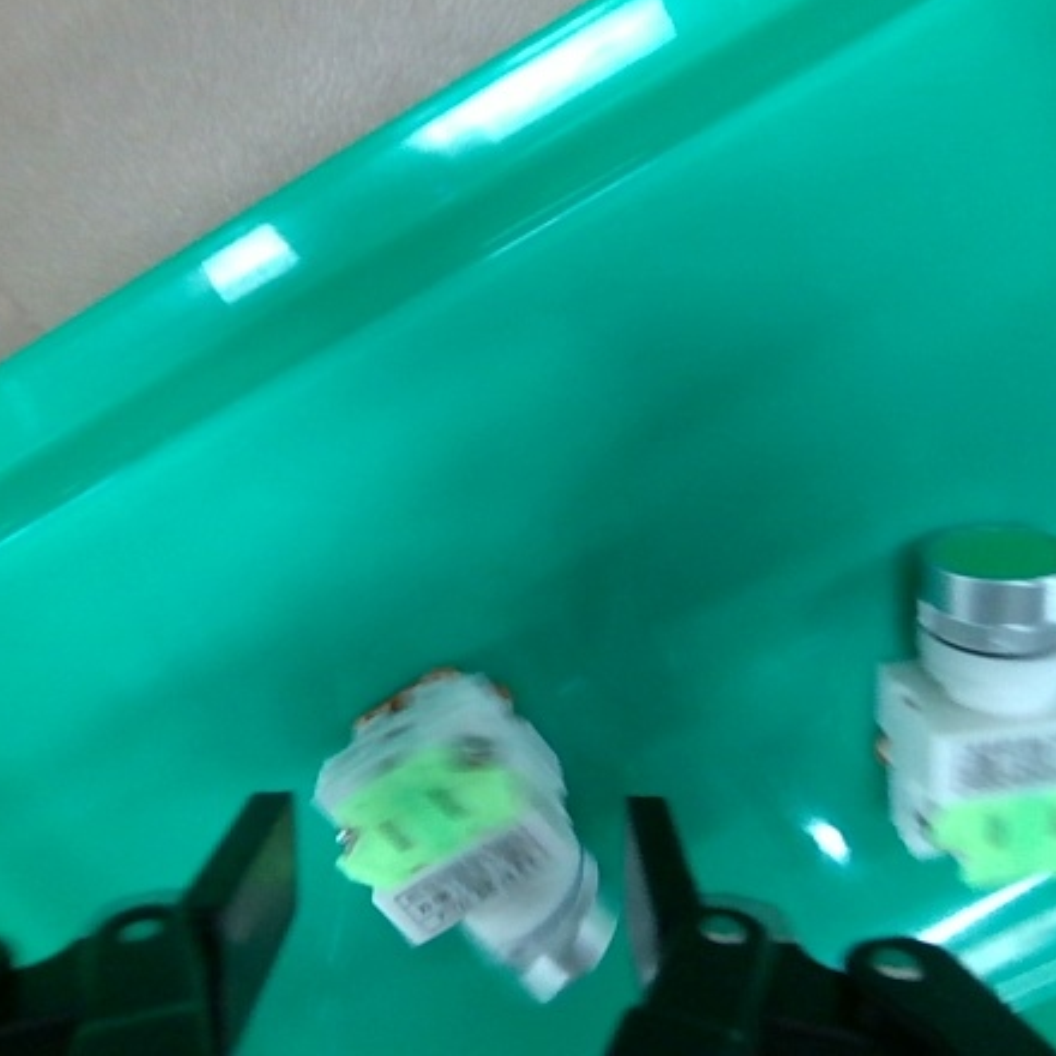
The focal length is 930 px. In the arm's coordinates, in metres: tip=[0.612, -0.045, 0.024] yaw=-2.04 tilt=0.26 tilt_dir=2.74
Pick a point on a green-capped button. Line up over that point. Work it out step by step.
Green-capped button: at (464, 843)
Where the gripper would land: (458, 825)
Gap right in the image ~ 0.001 m
Gap up in the image ~ -0.004 m
Image right, in the arm's axes = (cos(yaw), sin(yaw)) = (cos(-2.04), sin(-2.04)) = (-0.452, -0.892)
Image up, in the arm's axes = (-sin(yaw), cos(yaw)) = (0.892, -0.452)
Move = gap right * image right + gap up * image up = 0.001 * (-0.452, -0.892) + (-0.004) * (0.892, -0.452) = (-0.004, 0.001) m
Target = tip + move = (0.612, -0.045) + (-0.004, 0.001) = (0.608, -0.044) m
Distance to move = sqrt((-0.004)**2 + 0.001**2) = 0.004 m
Lined up already (within 0.02 m)? 0.004 < 0.02, so yes
